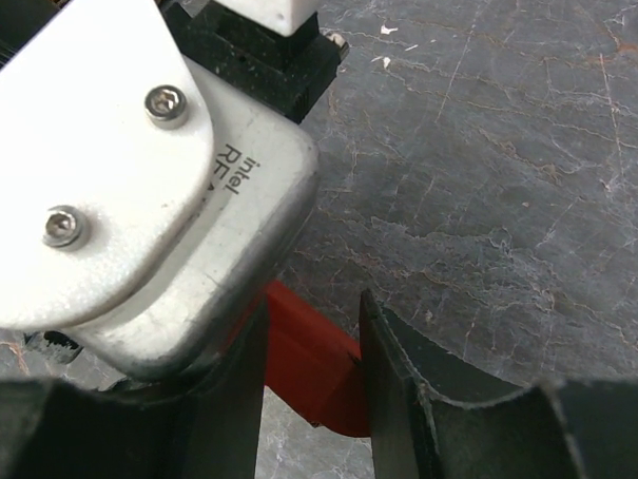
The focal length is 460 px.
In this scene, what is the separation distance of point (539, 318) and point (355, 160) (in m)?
0.125

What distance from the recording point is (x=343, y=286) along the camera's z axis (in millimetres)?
236

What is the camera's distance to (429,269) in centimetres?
22.7

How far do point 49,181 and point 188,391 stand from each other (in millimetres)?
35

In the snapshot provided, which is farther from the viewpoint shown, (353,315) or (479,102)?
(479,102)

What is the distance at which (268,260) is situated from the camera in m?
0.066

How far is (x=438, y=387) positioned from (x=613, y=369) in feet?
0.539

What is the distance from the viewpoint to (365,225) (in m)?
0.245

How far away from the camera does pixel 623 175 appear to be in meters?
0.220

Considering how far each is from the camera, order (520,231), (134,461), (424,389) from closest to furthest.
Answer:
(134,461), (424,389), (520,231)

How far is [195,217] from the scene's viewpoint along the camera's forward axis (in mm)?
60

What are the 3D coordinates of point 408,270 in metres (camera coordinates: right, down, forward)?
(0.045, 0.016, 0.230)

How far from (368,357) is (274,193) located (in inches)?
2.65

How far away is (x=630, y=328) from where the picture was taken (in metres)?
0.196

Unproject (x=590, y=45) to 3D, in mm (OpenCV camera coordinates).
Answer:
(148, -106, 249)

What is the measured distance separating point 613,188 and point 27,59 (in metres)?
0.240

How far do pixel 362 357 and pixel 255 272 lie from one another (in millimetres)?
79

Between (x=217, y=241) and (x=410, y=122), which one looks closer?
(x=217, y=241)

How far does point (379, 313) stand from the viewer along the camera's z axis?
0.116 meters

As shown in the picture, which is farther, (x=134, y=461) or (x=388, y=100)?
(x=388, y=100)

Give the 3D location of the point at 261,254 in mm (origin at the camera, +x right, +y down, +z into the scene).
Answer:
(-8, 2, 62)

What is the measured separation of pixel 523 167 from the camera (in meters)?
0.234

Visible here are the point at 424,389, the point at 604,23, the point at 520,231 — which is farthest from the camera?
the point at 604,23
